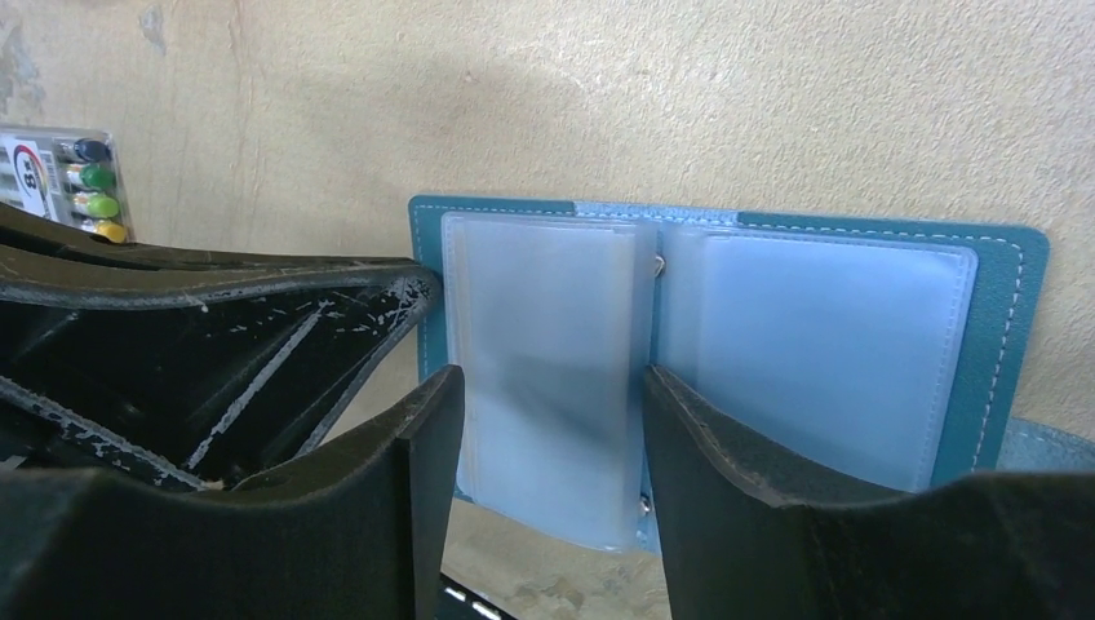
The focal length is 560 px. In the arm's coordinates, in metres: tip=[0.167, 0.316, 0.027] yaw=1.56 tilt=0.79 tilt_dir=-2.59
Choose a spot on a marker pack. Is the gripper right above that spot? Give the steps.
Marker pack: pixel (65, 181)
Going straight down, the gripper lands at: (564, 368)
Error right in the picture ≈ -0.249 m
Error up in the picture ≈ 0.051 m
Picture right, in the arm's axes = (cos(yaw), sin(yaw)) = (cos(1.56), sin(1.56)) = (0.011, 1.000)
Picture up, in the arm's axes = (-sin(yaw), cos(yaw)) = (-1.000, 0.011)
Move = error right × picture right + error up × picture up = -0.249 × (0.011, 1.000) + 0.051 × (-1.000, 0.011) = (-0.054, -0.248) m
Goal = tip + move = (0.167, 0.316) + (-0.054, -0.248) = (0.113, 0.068) m
Length of the move = √((-0.054)² + (-0.248)²) = 0.254 m
Lined up (within 0.02 m)? 0.254 ≥ 0.02, so no
